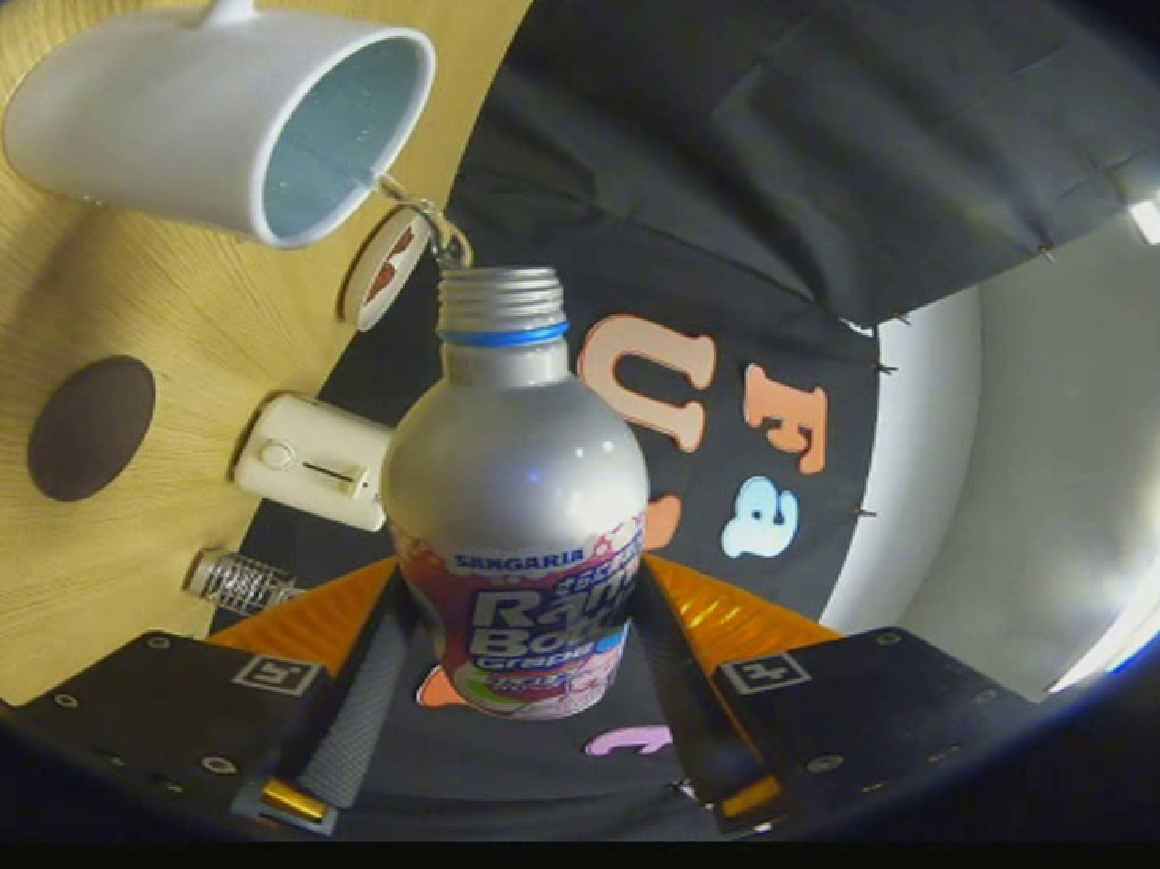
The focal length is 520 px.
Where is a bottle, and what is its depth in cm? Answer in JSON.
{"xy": [514, 458], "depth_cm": 10.1}
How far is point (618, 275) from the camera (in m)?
1.064
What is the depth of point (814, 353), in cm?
115.4
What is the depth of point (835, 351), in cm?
116.8
